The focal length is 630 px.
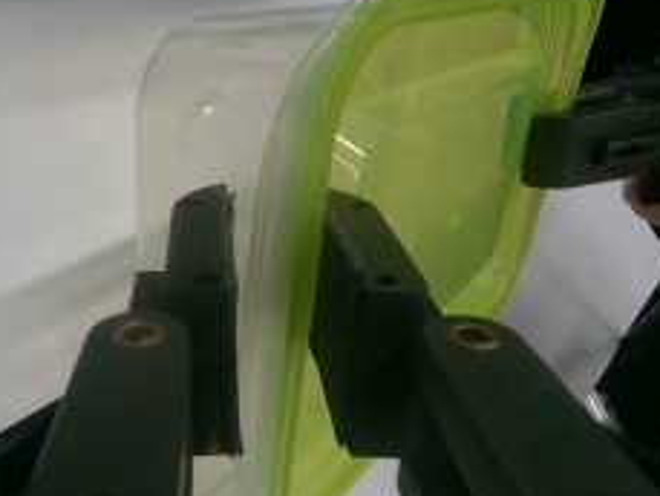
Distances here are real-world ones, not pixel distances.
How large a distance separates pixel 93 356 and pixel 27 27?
0.167m

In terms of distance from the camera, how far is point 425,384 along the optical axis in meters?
0.078

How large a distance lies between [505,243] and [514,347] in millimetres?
157

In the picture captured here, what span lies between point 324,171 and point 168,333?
3.7 cm

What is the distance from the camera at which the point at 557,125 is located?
0.650 feet

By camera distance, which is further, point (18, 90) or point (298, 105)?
point (18, 90)

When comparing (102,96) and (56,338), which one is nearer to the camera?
(56,338)

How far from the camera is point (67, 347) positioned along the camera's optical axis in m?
0.165

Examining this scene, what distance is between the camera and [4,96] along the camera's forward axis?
17.8cm

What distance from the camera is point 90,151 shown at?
0.194 m

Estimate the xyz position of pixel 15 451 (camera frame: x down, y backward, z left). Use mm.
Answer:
(22, -63, 34)

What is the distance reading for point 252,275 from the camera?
101 millimetres

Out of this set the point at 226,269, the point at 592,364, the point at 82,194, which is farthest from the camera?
the point at 592,364

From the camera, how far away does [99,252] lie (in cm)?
18.3

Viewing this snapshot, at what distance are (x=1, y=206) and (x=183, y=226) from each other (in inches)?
3.78

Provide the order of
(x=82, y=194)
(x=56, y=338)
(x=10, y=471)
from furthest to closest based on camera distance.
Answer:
1. (x=82, y=194)
2. (x=56, y=338)
3. (x=10, y=471)

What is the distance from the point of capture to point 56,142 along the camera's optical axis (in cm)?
18.5

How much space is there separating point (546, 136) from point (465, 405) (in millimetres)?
150

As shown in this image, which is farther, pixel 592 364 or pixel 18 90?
pixel 592 364

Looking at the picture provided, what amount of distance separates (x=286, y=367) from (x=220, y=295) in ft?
0.090

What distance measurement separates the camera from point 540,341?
1.154 feet

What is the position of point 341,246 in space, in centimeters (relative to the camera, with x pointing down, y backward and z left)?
(0.0, -9.4, -0.1)

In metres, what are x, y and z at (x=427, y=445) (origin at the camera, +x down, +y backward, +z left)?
(0.024, -0.078, -0.011)
